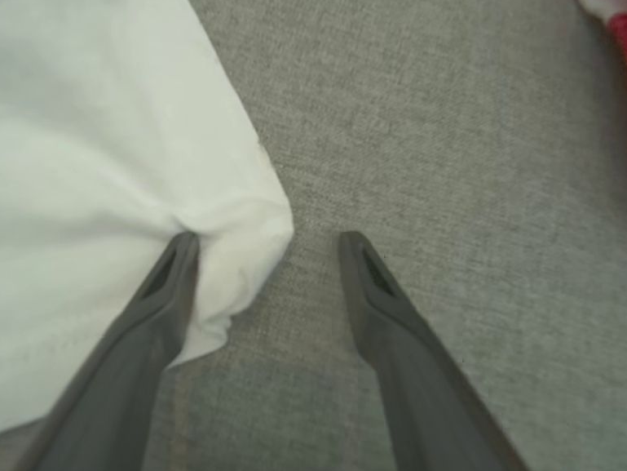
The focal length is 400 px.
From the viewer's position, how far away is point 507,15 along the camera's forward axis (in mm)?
126

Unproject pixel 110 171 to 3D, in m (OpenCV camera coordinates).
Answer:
(-0.048, -0.015, 0.089)

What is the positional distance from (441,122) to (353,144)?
0.026m

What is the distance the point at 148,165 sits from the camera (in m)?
0.091

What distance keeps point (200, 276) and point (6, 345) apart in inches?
1.79

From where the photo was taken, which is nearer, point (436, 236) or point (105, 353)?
point (105, 353)

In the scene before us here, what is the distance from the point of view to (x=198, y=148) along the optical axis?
95mm

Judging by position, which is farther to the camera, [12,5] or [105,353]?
[12,5]

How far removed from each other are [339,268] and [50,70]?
86 millimetres

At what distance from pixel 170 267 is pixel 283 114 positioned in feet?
0.158

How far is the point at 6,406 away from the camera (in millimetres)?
78

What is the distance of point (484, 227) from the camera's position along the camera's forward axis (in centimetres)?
10.9

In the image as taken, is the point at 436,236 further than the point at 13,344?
Yes

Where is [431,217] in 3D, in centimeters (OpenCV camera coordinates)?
(2.9, -0.5, 10.6)

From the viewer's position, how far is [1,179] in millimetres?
82

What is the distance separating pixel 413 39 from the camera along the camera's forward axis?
115 mm

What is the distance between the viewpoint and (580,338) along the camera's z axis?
11.0 centimetres

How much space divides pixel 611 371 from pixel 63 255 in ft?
0.449

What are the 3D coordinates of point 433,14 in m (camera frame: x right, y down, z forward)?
(0.035, -0.065, 0.119)

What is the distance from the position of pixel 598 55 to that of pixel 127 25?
0.141 metres

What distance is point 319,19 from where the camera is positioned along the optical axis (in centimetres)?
11.0
